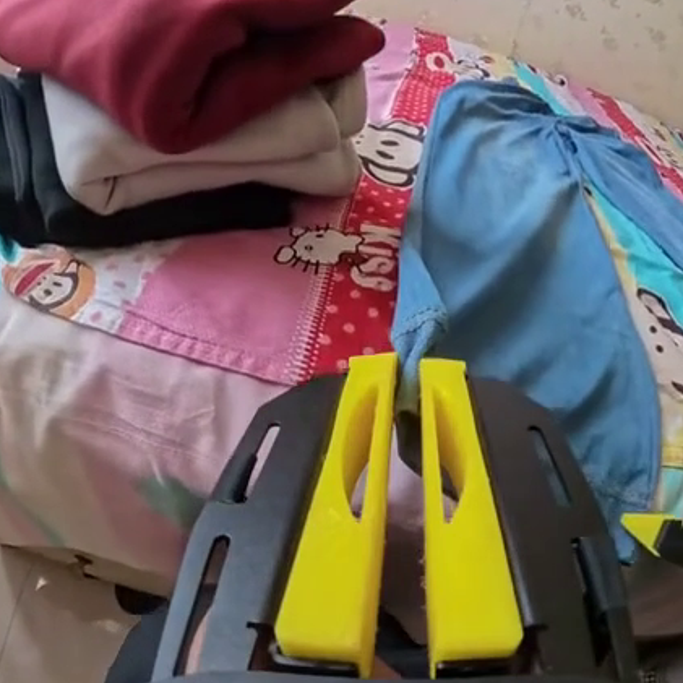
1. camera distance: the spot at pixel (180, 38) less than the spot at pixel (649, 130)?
yes
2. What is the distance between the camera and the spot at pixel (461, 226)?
roughly 46.3 cm
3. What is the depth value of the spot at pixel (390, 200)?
roughly 49.9 cm
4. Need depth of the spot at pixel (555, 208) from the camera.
roughly 53.3 cm
